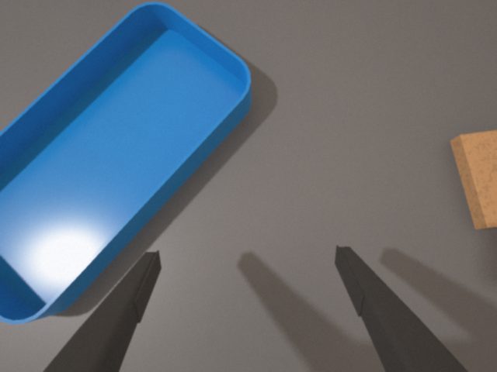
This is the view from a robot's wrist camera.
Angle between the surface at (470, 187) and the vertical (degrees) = 1°
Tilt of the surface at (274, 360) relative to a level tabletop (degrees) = 0°
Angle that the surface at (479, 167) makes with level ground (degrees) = 0°
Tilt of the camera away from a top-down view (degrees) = 13°
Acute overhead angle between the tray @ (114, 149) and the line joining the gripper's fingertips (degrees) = 48°
